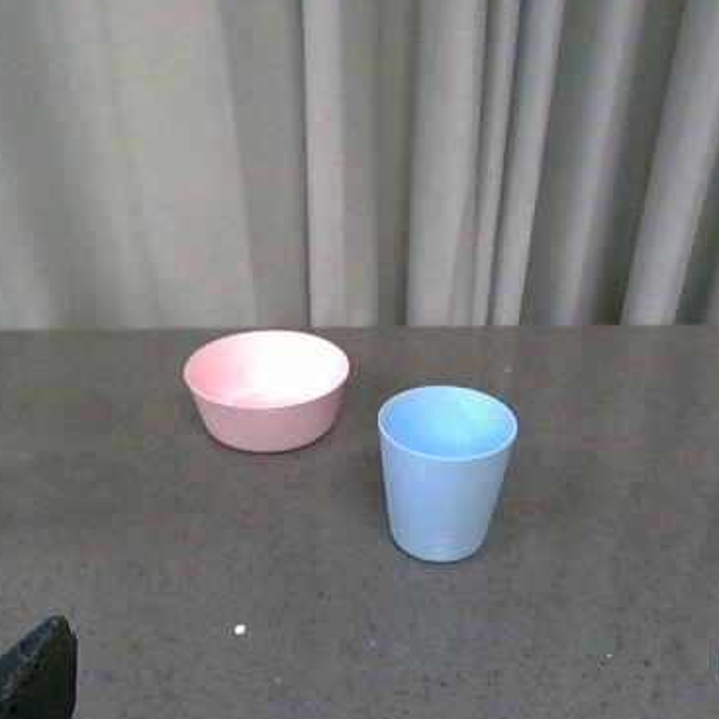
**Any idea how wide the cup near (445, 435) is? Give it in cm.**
6.6

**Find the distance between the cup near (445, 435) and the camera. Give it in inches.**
18.7

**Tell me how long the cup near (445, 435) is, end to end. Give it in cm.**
10.4

